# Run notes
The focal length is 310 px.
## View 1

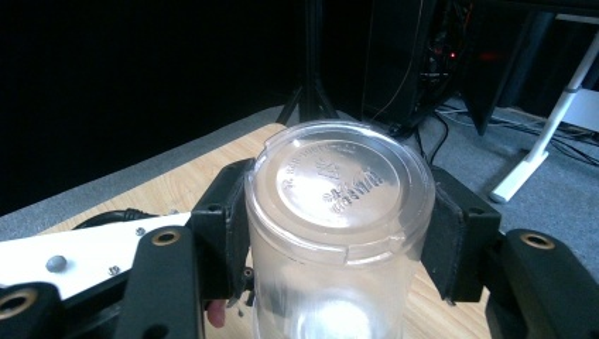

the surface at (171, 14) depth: 1.137 m.
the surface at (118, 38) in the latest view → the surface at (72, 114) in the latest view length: 0.323 m.
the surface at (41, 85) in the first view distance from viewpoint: 1.011 m.
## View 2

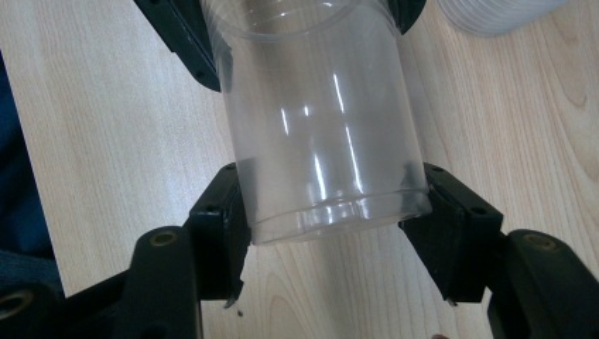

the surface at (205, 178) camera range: 0.190 m.
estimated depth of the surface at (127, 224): 0.189 m.
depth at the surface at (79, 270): 0.189 m.
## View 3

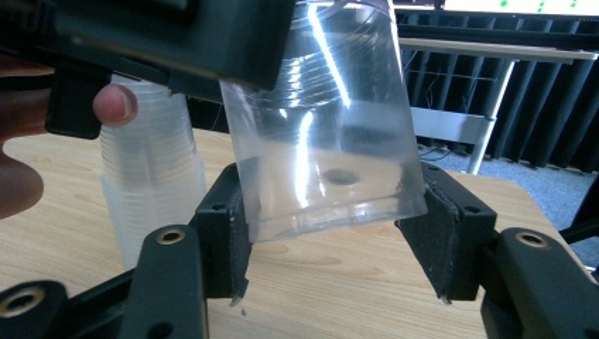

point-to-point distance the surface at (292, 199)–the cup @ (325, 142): 0.016 m.
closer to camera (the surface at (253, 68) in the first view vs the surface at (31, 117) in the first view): The surface at (31, 117) in the first view.
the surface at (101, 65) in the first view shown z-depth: 1.086 m.
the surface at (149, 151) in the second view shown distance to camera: 0.188 m.
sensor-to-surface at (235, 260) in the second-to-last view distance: 0.076 m.
